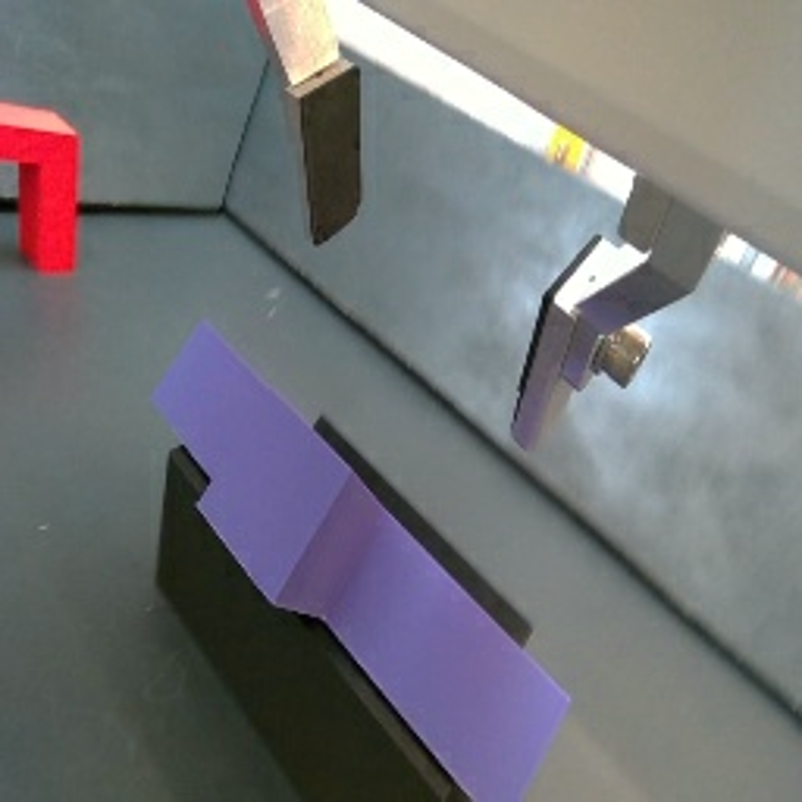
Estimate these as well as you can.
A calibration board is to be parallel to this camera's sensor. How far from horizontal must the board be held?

64°

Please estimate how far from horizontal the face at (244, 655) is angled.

90°

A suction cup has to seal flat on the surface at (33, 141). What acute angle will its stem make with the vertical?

90°

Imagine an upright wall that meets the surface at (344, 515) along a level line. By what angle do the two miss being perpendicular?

89°

